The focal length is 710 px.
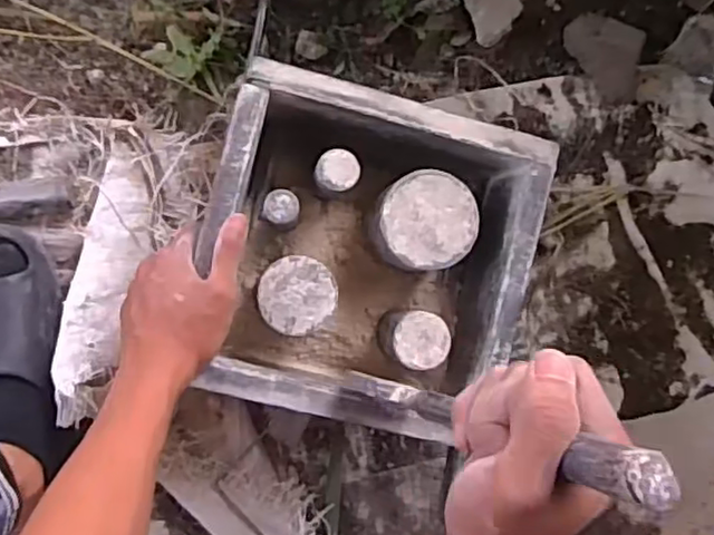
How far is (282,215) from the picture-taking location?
51.9 centimetres

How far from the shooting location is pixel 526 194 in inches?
21.49

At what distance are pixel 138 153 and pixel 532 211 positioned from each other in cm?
33.0

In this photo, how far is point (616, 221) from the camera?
0.689 m

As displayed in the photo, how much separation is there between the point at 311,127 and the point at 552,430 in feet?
1.306

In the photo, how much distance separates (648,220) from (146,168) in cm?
47.0

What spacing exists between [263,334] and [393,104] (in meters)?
0.215

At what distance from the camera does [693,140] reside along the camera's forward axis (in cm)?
68.2

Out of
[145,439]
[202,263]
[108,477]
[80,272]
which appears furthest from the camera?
[80,272]

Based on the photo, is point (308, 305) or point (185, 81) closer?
point (308, 305)

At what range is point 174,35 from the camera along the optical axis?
614mm

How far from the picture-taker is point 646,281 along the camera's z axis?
2.275 feet

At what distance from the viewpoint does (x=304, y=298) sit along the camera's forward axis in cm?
52.0

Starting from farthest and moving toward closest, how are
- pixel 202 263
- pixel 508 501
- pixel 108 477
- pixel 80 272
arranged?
pixel 80 272 → pixel 202 263 → pixel 108 477 → pixel 508 501

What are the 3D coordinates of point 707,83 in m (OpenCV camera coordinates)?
(0.329, -0.173, 0.673)

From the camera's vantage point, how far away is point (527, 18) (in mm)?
667

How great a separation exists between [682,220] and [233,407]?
18.20 inches

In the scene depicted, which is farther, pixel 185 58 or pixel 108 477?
pixel 185 58

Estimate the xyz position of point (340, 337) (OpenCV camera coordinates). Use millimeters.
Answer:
(-13, 58, 590)

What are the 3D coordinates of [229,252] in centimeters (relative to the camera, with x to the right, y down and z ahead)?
(-9.0, -1.1, 50.2)

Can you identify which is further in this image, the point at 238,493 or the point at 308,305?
the point at 238,493

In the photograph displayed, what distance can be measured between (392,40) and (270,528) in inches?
17.97

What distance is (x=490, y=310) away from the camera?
552mm
